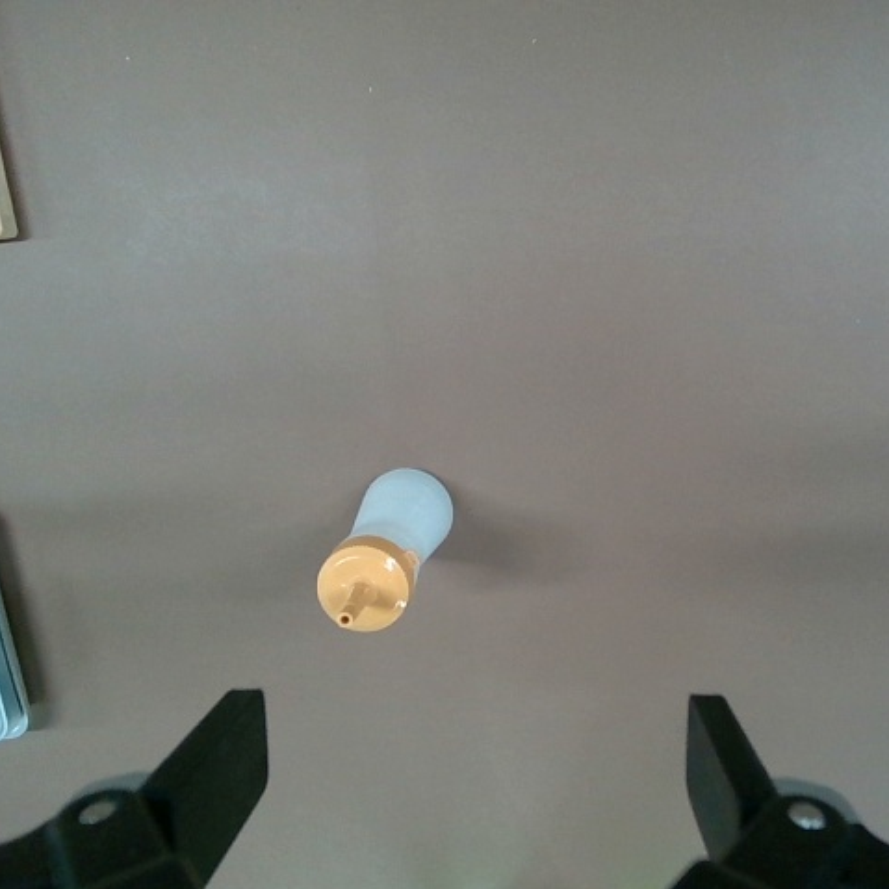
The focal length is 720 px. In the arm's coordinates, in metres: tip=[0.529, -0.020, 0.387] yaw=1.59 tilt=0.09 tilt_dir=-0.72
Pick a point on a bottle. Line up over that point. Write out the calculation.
Bottle: at (403, 518)
Going straight down, the gripper lands at: (541, 434)
Offset right in the picture ≈ -0.088 m
Offset up in the picture ≈ -0.041 m
Picture right, in the arm's axes = (cos(yaw), sin(yaw)) = (cos(1.59), sin(1.59)) = (-0.019, 1.000)
Picture up, in the arm's axes = (-sin(yaw), cos(yaw)) = (-1.000, -0.019)
Move = offset right * picture right + offset up * picture up = -0.088 * (-0.019, 1.000) + (-0.041) * (-1.000, -0.019) = (0.043, -0.087) m
Target = tip + move = (0.529, -0.020) + (0.043, -0.087) = (0.572, -0.107) m
Length of the move = sqrt(0.043^2 + (-0.087)^2) = 0.097 m
Lined up before moving (within 0.02 m)? 0.097 >= 0.02, so no
